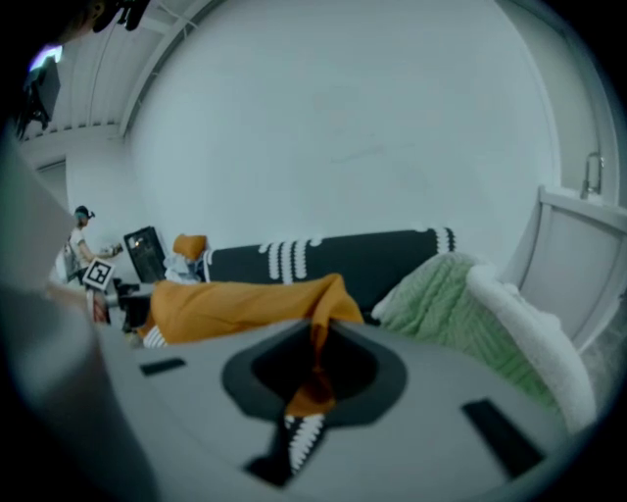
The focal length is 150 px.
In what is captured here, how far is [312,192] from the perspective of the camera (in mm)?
558

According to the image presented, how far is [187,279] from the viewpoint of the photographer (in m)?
0.802

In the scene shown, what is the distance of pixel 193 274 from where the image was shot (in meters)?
0.836

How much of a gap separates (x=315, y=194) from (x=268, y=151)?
284 mm

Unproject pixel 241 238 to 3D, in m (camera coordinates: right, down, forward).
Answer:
(-0.425, -0.043, 0.764)

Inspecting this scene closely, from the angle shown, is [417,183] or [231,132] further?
[231,132]

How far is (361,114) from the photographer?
0.396m

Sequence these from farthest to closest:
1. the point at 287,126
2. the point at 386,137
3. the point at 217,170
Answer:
the point at 217,170 > the point at 287,126 > the point at 386,137

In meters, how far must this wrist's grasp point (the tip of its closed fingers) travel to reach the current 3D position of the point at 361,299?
0.483

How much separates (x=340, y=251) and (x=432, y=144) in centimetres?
50.4

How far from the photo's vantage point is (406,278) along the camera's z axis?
0.422 m

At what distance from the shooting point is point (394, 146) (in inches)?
16.10

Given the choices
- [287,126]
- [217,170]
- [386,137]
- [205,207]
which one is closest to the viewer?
[386,137]

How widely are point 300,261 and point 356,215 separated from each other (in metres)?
0.283

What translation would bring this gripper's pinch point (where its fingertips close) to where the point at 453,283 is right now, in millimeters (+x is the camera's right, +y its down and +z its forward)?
(332, 37, 169)

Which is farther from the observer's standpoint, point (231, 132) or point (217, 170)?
point (217, 170)

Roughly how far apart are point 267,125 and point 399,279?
2.627 ft

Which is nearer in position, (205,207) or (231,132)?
(231,132)

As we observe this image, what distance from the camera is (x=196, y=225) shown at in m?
0.879

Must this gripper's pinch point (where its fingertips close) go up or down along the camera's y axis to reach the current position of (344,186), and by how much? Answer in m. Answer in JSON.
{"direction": "up", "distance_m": 0.272}

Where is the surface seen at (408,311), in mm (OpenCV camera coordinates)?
(239, 172, 339)

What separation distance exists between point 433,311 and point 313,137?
2.177 feet

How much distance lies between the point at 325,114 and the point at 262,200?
0.445 m

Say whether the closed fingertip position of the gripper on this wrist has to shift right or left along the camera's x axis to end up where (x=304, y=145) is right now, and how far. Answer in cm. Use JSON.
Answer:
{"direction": "left", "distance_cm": 4.6}

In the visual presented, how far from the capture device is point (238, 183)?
650 millimetres

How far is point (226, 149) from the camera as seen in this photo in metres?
0.600

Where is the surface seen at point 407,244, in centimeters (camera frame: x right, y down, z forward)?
(30.6, -0.7, 46.2)
